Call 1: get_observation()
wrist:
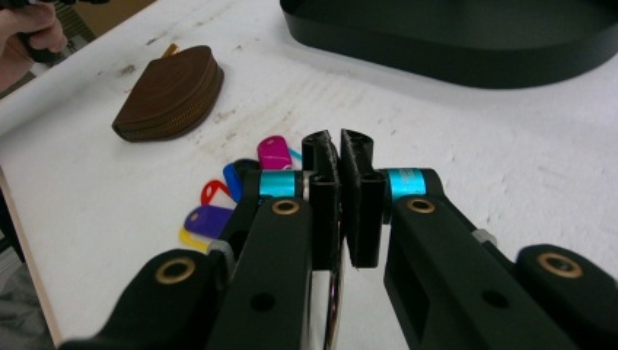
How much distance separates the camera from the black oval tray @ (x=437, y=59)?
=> Approx. 8.5 inches
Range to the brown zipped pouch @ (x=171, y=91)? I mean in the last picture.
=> Approx. 10.8 inches
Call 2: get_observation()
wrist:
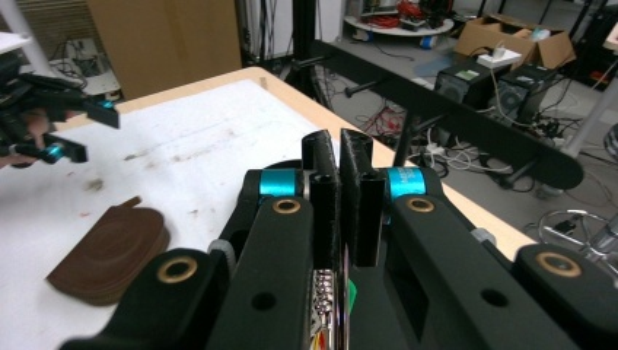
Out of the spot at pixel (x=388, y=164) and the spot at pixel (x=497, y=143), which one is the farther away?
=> The spot at pixel (x=388, y=164)
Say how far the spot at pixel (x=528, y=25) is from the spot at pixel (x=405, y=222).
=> Approx. 110.9 inches
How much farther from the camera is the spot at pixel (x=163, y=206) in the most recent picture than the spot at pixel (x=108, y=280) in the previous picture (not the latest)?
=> 8.1 inches
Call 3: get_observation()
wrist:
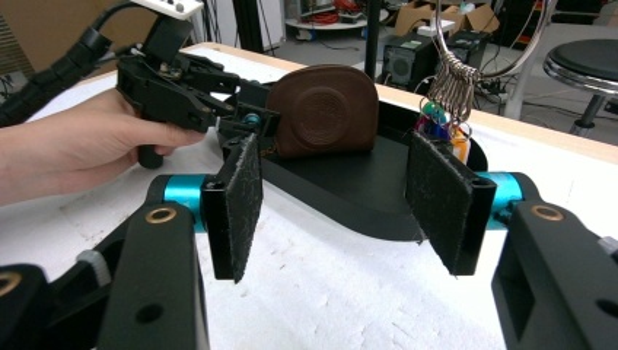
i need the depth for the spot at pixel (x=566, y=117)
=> Approx. 59.5 inches
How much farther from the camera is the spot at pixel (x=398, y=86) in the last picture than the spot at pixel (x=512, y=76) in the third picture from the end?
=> 53.7 inches
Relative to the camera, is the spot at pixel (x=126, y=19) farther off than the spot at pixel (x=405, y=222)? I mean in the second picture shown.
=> Yes
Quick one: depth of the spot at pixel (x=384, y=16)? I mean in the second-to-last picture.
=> Approx. 104.3 inches
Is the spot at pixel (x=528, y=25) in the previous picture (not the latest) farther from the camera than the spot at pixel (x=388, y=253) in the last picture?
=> Yes
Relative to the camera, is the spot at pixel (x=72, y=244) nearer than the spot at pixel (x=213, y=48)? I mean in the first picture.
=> Yes
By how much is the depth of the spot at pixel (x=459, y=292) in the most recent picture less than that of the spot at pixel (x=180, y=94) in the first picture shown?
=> 2.3 inches
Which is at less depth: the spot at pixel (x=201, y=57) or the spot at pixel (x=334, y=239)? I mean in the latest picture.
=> The spot at pixel (x=334, y=239)
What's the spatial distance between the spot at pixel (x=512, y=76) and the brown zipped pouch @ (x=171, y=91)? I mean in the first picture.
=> Approx. 10.2 inches
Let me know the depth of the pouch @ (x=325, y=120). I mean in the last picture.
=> Approx. 11.6 inches
